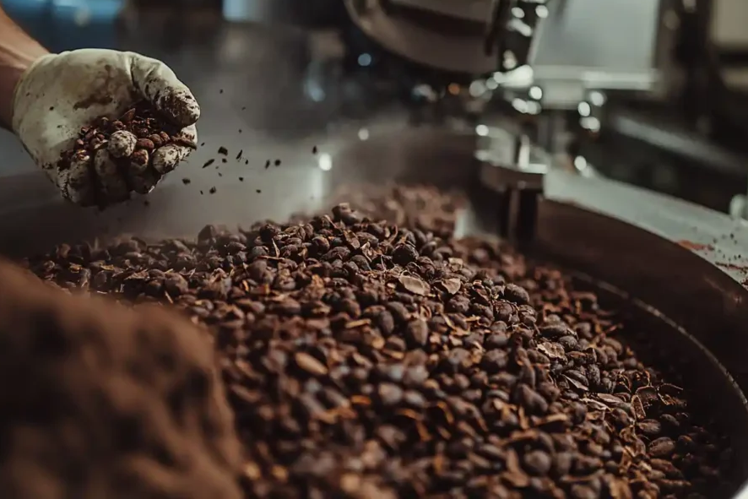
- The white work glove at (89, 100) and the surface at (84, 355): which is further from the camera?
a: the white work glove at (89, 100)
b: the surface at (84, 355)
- a
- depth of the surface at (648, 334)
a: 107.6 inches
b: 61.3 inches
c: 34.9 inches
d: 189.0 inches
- c
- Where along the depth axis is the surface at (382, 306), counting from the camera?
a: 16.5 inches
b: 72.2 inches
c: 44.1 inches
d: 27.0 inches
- d
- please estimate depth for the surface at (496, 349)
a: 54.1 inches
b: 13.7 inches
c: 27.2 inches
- c
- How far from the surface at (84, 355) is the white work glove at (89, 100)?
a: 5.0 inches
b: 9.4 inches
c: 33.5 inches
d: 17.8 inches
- b
